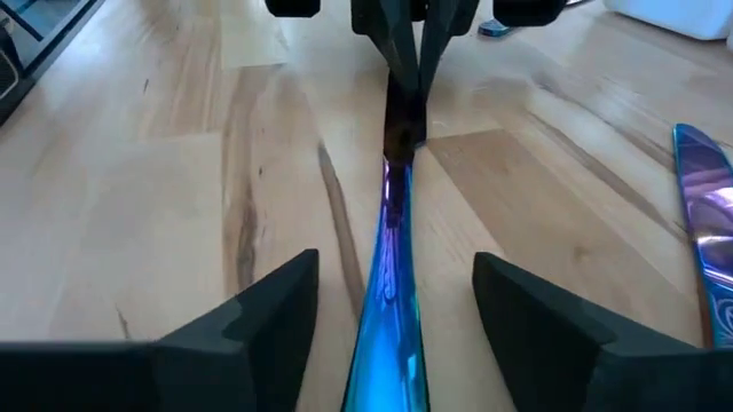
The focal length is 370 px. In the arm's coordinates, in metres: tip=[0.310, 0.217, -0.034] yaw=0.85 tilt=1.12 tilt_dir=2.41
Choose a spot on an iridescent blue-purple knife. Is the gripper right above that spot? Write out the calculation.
Iridescent blue-purple knife: pixel (703, 166)
Where the gripper would land: (399, 272)
Gap right in the image ≈ 0.128 m
Gap up in the image ≈ 0.055 m
Image right, in the arm's axes = (cos(yaw), sin(yaw)) = (cos(0.85), sin(0.85)) = (0.660, 0.751)
Image up, in the arm's axes = (-sin(yaw), cos(yaw)) = (-0.751, 0.660)
Move = gap right × image right + gap up × image up = 0.128 × (0.660, 0.751) + 0.055 × (-0.751, 0.660) = (0.043, 0.132) m
Goal = tip + move = (0.310, 0.217) + (0.043, 0.132) = (0.353, 0.349) m
Length of the move = √(0.043² + 0.132²) = 0.139 m
Lined up (within 0.02 m)? 0.139 ≥ 0.02, so no
